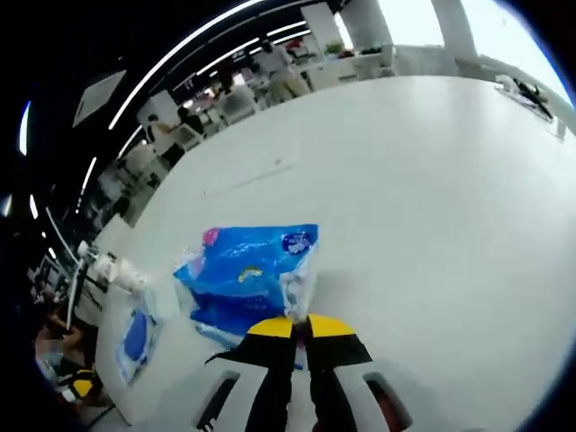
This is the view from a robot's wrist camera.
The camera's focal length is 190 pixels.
If I'm looking through this camera, how far away is the white worktop at (432, 198), in meters? -> 0.184 m
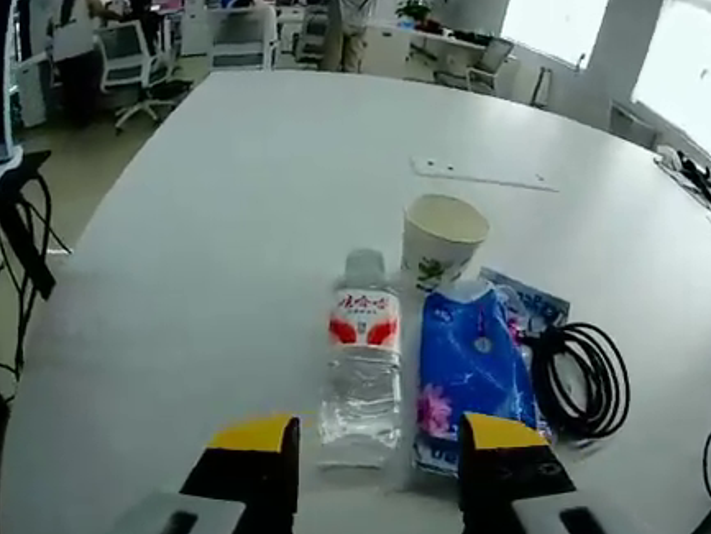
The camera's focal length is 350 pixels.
If I'm looking through this camera, how far away is the blue tissue pack at (470, 368), in meters? -> 0.230 m
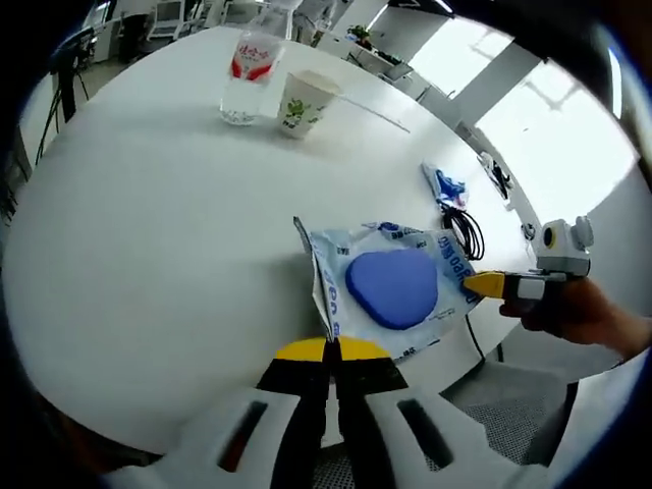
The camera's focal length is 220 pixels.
If I'm looking through this camera, how far away is the packet at (392, 287), in meters? -> 0.173 m
